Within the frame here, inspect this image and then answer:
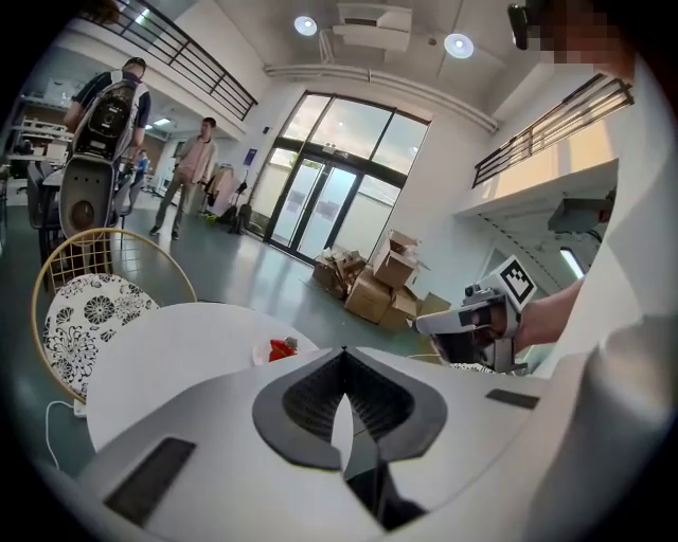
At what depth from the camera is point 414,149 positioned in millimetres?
2864

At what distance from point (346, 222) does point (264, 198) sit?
2266mm

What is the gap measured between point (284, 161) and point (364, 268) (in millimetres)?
3355

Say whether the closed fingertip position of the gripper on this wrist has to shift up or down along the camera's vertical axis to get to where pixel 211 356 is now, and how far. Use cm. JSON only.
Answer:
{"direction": "down", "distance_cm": 11.7}

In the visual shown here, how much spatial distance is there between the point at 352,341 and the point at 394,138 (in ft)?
13.478

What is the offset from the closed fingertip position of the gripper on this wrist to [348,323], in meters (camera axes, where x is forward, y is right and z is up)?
(1.884, 0.083, -0.622)

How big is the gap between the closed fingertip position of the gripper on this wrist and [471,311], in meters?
0.182

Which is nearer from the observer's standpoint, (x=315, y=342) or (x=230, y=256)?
(x=315, y=342)

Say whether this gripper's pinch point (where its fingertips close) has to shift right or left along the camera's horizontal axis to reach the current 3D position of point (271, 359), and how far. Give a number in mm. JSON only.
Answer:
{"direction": "left", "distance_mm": 164}

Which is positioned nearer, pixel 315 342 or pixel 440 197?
pixel 315 342

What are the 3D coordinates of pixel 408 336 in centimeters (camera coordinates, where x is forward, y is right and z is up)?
(246.9, 113.0, -109.9)

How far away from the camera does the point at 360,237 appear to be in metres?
3.375

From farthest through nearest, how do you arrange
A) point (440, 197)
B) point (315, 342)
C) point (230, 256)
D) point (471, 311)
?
1. point (440, 197)
2. point (230, 256)
3. point (315, 342)
4. point (471, 311)

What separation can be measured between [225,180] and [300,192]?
1.894 m

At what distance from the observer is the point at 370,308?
2.264 metres

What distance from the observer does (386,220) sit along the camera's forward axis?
3221mm

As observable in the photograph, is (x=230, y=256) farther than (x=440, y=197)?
No

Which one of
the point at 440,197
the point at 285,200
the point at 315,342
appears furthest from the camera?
the point at 285,200

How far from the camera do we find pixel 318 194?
342.2cm

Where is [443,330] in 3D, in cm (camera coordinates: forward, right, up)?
(19.2, 14.1, -8.3)

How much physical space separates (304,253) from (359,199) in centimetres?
173.5

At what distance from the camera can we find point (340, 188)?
3324 millimetres

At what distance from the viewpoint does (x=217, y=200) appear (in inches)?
124.71

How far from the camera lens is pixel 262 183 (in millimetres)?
3635

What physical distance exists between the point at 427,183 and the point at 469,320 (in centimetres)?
353.1

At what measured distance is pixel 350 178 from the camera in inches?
128.07

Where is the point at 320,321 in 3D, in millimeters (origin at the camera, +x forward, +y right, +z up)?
(1777, -233, -579)
